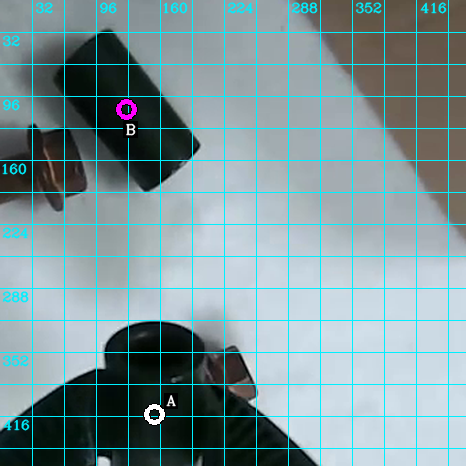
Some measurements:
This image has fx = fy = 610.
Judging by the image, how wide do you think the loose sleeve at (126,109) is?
1.6 centimetres
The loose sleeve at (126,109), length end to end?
3.3 centimetres
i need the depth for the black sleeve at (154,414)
11.2 centimetres
